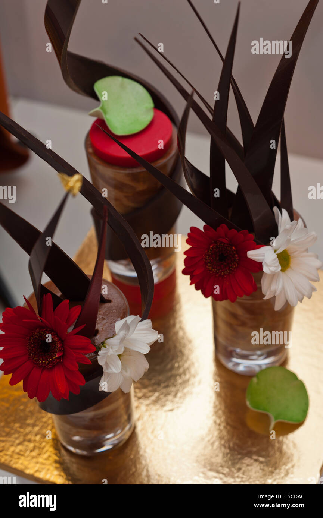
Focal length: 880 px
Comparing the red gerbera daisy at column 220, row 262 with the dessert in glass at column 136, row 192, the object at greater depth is the dessert in glass.
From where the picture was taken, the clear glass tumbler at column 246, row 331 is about 63.7 centimeters away.
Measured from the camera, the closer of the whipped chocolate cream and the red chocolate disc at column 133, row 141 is the whipped chocolate cream.
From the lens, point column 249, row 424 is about 64.9 centimeters away.
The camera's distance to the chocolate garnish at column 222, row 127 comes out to 55.6 centimeters.
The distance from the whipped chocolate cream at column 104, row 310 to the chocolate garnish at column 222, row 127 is 14.0 centimeters.
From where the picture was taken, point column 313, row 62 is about 81.8 centimeters away.
